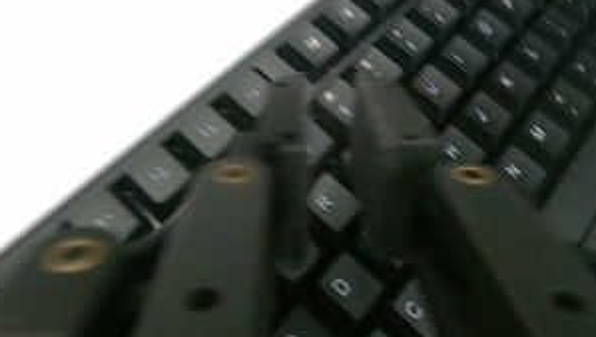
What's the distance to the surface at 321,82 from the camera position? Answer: 14.5 cm, roughly.
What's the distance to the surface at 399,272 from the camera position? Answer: 12.2 cm, roughly.
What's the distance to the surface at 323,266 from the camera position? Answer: 12.0 cm, roughly.
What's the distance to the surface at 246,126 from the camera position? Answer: 13.5 cm, roughly.
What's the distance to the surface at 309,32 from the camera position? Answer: 14.7 cm, roughly.
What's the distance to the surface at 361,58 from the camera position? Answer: 14.6 cm, roughly.
